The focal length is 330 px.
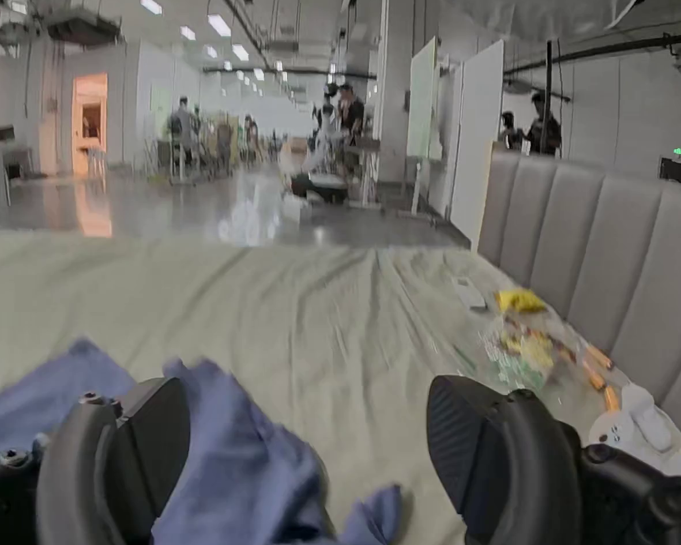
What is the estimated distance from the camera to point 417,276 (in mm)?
857

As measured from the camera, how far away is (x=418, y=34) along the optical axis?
4858 mm

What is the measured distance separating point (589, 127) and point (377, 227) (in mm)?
6800

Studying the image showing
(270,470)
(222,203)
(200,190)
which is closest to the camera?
(270,470)

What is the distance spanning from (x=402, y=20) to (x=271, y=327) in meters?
6.34

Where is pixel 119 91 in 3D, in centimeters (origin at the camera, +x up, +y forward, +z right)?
(382.0, 518.5, -471.2)

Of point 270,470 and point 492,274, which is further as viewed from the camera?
point 492,274

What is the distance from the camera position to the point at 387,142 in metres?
5.31

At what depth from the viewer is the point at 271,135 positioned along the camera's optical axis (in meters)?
6.64

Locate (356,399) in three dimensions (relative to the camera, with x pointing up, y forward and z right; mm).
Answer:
(-178, 441, 24)

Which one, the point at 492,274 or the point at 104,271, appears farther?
the point at 492,274

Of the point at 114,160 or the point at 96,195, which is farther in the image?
the point at 114,160

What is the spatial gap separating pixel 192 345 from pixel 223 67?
786.6 centimetres

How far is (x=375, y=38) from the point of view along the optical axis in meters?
5.99

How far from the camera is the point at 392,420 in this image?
407mm

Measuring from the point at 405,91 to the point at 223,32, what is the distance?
4511 millimetres

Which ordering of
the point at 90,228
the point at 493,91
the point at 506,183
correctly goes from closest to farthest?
the point at 506,183 < the point at 493,91 < the point at 90,228

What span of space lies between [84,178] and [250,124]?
12.112ft

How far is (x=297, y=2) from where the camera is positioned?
19.025 feet

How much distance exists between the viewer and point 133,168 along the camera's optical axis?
573.5 cm

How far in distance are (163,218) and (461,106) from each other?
3380 mm

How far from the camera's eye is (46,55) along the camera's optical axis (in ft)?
12.84

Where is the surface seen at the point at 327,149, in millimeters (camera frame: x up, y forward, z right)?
(1525, 3880, -143)
